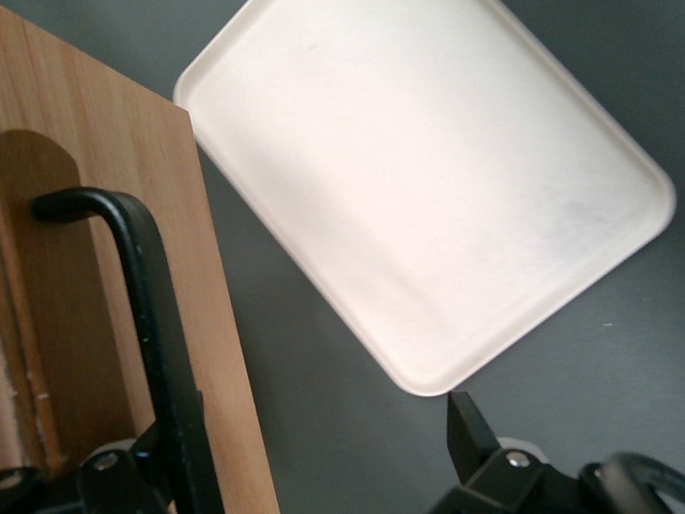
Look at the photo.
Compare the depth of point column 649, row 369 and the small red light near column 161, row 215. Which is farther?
Not found

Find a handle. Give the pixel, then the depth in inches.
column 150, row 312, 4.4 inches

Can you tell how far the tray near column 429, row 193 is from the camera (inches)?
14.2 inches

